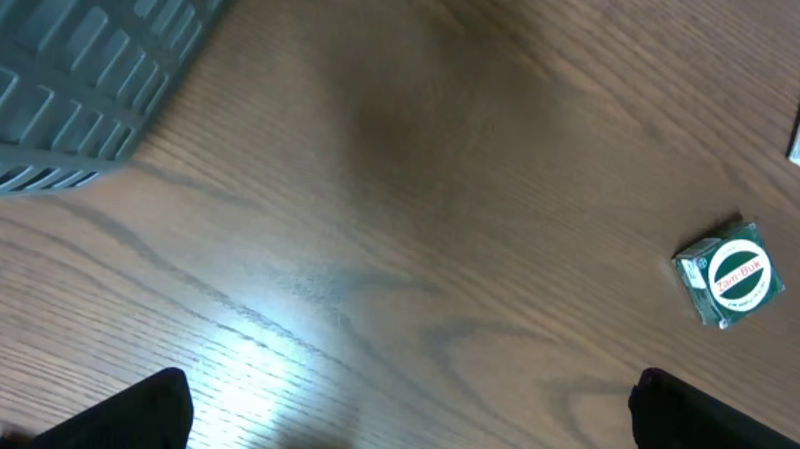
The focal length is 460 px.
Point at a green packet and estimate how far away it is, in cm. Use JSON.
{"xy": [724, 266], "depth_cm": 35.0}
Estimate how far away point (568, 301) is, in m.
0.357
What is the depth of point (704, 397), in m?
0.078
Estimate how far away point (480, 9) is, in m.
0.342
